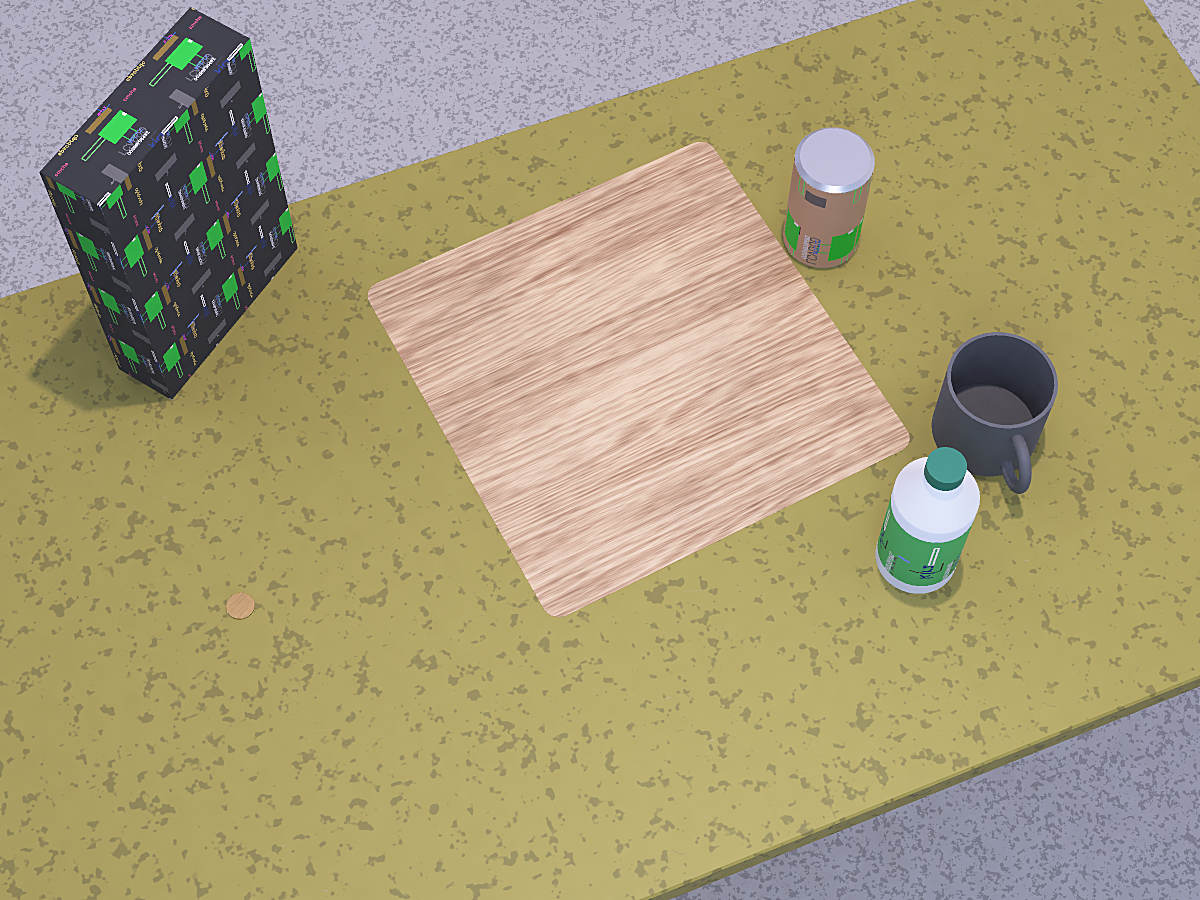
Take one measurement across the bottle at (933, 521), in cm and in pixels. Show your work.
True size ≈ 6.4 cm
Opposite edges: (888, 506), (968, 533)
Size in pixels = sqrt((968 - 888)^2 + (533 - 506)^2) = 84 px
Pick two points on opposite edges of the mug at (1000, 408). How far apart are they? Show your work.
True size ≈ 8.6 cm
Opposite edges: (940, 391), (1045, 422)
Size in pixels = sqrt((1045 - 940)^2 + (422 - 391)^2) = 109 px
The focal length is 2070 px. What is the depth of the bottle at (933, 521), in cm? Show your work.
Depth = focal length * true size / size in pixels = 2070 * 6.4 / 84 = 157.7 cm
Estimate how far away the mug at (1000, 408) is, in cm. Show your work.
Depth = focal length * true size / size in pixels = 2070 * 8.6 / 109 = 163.3 cm
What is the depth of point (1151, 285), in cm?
179.2
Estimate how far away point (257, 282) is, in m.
1.767
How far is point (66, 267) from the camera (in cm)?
266.3
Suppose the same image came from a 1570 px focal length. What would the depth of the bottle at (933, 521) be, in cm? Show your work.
Depth = focal length * true size / size in pixels = 1570 * 6.4 / 84 = 119.6 cm
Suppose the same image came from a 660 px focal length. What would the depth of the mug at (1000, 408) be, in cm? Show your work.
Depth = focal length * true size / size in pixels = 660 * 8.6 / 109 = 52.1 cm
